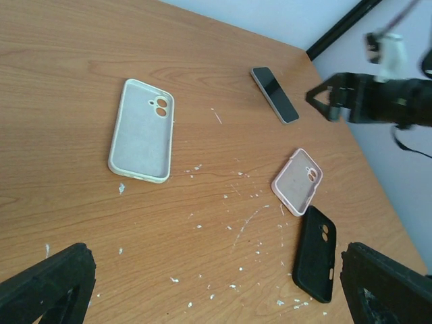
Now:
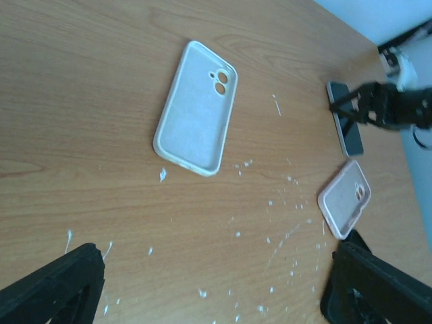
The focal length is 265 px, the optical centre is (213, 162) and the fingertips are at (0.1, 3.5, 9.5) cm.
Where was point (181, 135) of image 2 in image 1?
[132, 154]
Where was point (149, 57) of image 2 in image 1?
[94, 99]
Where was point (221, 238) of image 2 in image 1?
[184, 232]
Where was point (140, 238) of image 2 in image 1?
[110, 242]
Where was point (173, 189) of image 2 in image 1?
[133, 198]
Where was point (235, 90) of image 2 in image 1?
[174, 110]
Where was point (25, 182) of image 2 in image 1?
[3, 212]
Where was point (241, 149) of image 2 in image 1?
[189, 157]
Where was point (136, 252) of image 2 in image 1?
[108, 253]
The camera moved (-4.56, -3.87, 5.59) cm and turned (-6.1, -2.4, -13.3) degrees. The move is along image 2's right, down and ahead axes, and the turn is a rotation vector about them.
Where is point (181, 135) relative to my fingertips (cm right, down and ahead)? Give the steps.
Same point in image 1: (132, 154)
Lens distortion: small
Corrected for the turn = (132, 154) rotated by (6.1, 2.4, 13.3) degrees = (150, 109)
Shift in x = 150 - 181 = -31 px
Pixels from centre = 150 - 213 = -63 px
Depth = (focal length × move right - pixels from centre × move ahead) / shift = (265 × (-4.56) - (-63) × 5.59) / (-31) = (-1208.4 - (-352.17)) / (-31) = -856.23 / (-31) = 27.6 cm
Right of the camera = (x - centre x) × depth / focal length = (181 - 213) × 27.6 / 265 = -3.3 cm
Down from the camera = (y - centre y) × depth / focal length = (135 - 162) × 27.6 / 265 = -2.8 cm
Offset = (right, down, depth) - fingertips = (-3.3, -2.8, 27.6) - (0.1, 3.5, 9.5) = (-3.4, -6.3, 18.1) cm
Would closing now pinch that exact spot? no
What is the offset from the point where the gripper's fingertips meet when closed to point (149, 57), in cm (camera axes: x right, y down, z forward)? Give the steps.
Same point in image 1: (94, 99)
Lens distortion: small
Corrected for the turn = (94, 99) rotated by (6.1, 2.4, 13.3) degrees = (124, 45)
Shift in x = 124 - 149 = -25 px
Pixels from centre = 124 - 213 = -89 px
Depth = (focal length × move right - pixels from centre × move ahead) / shift = (265 × (-4.56) - (-89) × 5.59) / (-25) = (-1208.4 - (-497.51)) / (-25) = -710.89 / (-25) = 28.4 cm
Right of the camera ≈ -7.0 cm
Down from the camera ≈ -11.4 cm
Offset = (right, down, depth) - fingertips = (-7.0, -11.4, 28.4) - (0.1, 3.5, 9.5) = (-7.1, -14.9, 18.9) cm
Would closing now pinch that exact spot? no
